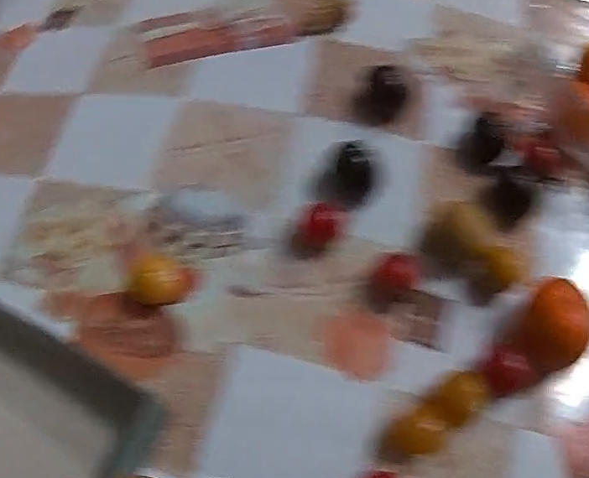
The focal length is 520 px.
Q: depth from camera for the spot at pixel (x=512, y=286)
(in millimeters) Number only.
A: 214
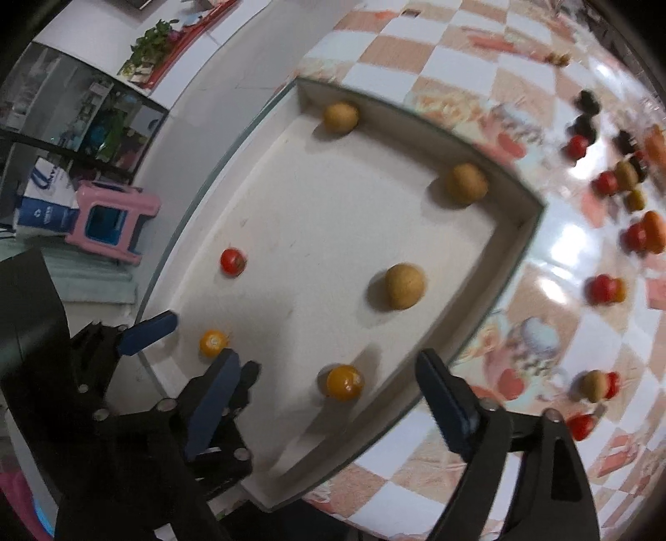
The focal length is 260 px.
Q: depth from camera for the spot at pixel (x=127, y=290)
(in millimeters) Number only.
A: 1057
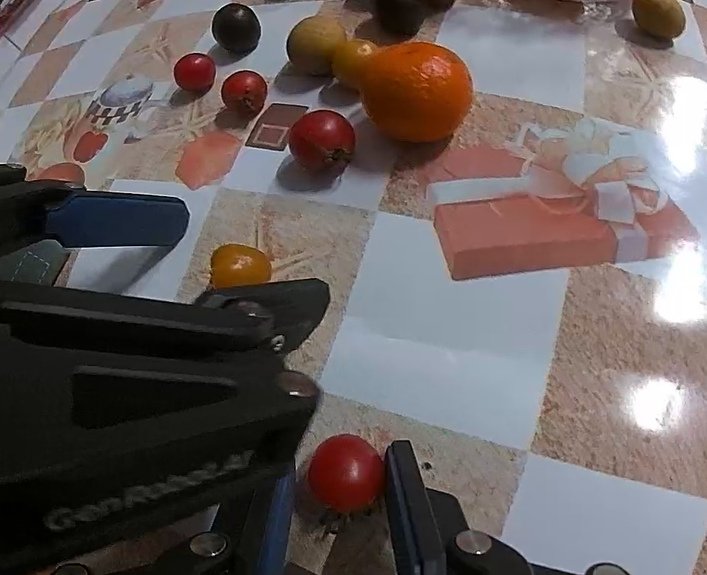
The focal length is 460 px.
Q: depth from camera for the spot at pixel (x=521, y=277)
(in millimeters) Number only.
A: 137
